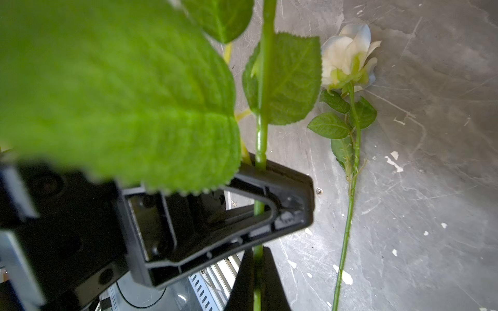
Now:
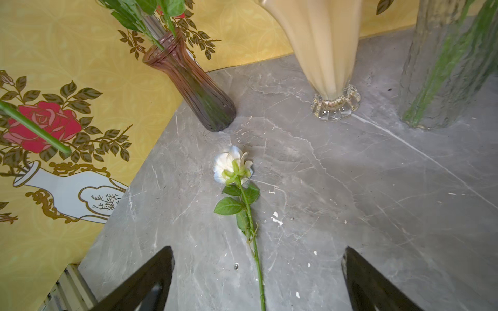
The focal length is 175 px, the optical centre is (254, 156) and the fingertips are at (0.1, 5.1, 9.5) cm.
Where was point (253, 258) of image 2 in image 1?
[347, 195]
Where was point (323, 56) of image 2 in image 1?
out of view
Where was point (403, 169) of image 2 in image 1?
out of view
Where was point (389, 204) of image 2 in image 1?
out of view
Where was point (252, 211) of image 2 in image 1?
[360, 140]
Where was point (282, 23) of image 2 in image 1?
out of view
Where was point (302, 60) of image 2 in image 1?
out of view
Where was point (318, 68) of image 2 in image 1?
out of view
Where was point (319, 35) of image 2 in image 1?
out of view
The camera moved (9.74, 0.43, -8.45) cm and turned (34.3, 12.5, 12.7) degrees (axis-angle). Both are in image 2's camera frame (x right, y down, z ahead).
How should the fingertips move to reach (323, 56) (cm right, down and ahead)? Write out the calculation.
Match in image 1: out of view, so can't triangulate
Depth by eye ≈ 24.2 cm
Right of the camera ≈ 9.6 cm
Down from the camera ≈ -12.9 cm
From the fingertips = (right, down, depth) - fingertips = (9.6, -12.9, 24.2) - (0.1, 5.1, 9.5) = (9.5, -18.0, 14.7) cm
Between the fingers? no
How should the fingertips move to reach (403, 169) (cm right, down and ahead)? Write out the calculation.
Match in image 1: out of view, so can't triangulate
Depth by eye ≈ 25.3 cm
Right of the camera ≈ 21.5 cm
Down from the camera ≈ 1.7 cm
From the fingertips = (right, down, depth) - fingertips = (21.5, 1.7, 25.3) - (0.1, 5.1, 9.5) = (21.4, -3.4, 15.8) cm
Between the fingers? no
